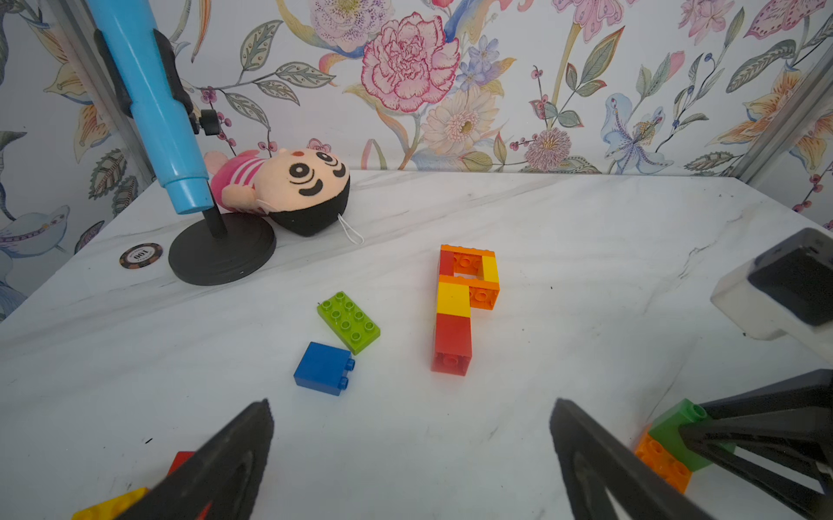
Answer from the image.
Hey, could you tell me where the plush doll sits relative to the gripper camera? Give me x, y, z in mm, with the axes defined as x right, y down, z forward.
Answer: (-134, -70, 328)
